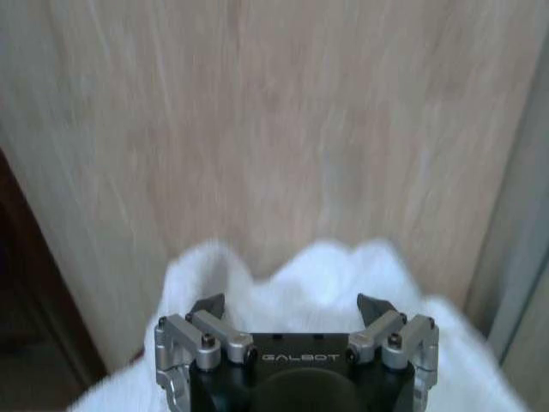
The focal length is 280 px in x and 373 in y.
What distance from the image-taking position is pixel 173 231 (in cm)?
30.1

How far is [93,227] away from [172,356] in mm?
213

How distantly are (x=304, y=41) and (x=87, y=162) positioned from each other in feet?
0.733

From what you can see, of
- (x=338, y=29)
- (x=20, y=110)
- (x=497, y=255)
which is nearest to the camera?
(x=338, y=29)

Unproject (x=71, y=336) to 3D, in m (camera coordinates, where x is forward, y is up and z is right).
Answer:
(0.353, -0.119, -0.263)

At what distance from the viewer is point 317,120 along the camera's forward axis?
0.811ft

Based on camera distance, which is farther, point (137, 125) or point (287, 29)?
point (137, 125)

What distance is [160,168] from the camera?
27.1 centimetres

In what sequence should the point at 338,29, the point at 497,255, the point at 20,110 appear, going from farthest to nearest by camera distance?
the point at 497,255 > the point at 20,110 > the point at 338,29

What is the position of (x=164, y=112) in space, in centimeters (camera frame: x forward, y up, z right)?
(24.8, 6.7, -10.2)

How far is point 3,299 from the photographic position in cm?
49.6

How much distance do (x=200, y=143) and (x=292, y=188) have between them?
3.68 inches

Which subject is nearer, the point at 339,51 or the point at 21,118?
the point at 339,51

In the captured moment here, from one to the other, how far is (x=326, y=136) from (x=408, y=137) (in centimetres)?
7.4

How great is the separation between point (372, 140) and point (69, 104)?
0.903ft

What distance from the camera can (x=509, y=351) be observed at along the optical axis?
0.299m

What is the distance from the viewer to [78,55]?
0.231 metres

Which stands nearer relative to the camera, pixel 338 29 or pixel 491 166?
pixel 338 29

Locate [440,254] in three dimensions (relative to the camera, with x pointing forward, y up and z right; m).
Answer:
(0.302, -0.034, 0.176)

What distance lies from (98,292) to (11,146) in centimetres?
14.7

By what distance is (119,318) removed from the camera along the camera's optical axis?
36.0 cm

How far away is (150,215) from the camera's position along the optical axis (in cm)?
29.3

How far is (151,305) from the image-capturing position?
348 millimetres
